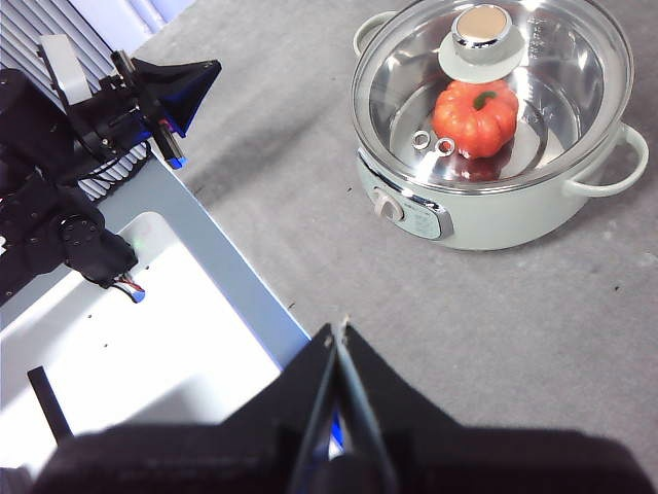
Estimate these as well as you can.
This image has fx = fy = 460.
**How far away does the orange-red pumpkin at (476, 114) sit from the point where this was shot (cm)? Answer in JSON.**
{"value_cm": 43.2}

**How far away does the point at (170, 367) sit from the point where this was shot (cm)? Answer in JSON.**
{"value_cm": 52.9}

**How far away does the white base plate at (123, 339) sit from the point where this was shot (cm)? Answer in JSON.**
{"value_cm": 56.0}

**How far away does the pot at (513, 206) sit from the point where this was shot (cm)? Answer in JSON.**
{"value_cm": 38.6}

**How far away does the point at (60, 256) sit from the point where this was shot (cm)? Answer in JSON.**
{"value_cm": 48.3}

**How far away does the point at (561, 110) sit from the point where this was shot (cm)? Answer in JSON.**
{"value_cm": 47.9}

